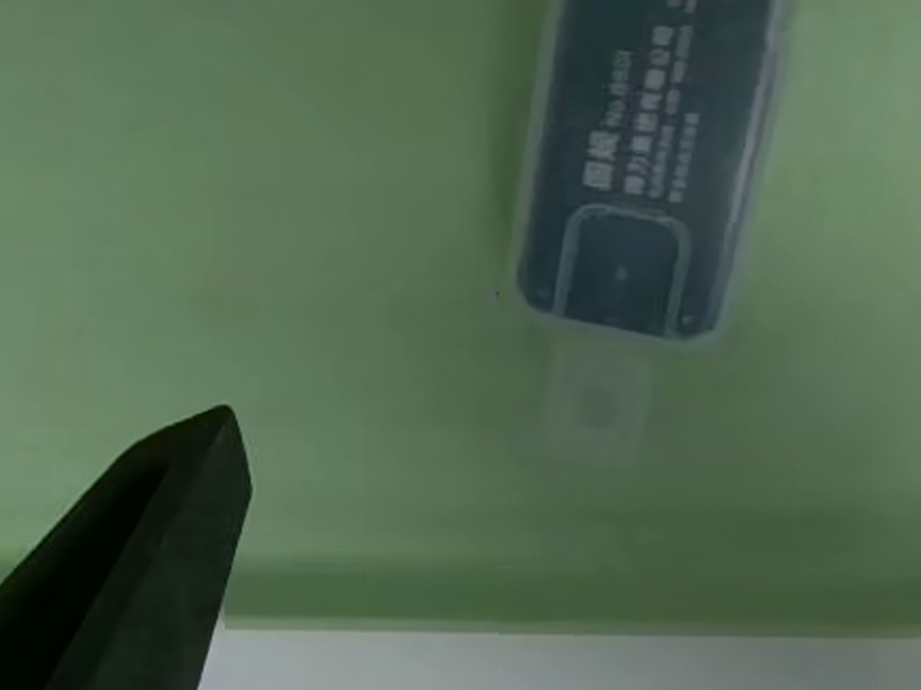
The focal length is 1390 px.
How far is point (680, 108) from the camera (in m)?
0.203
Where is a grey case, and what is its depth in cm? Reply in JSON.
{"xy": [677, 65], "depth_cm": 20.0}
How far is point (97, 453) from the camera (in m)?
0.250
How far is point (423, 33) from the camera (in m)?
0.213
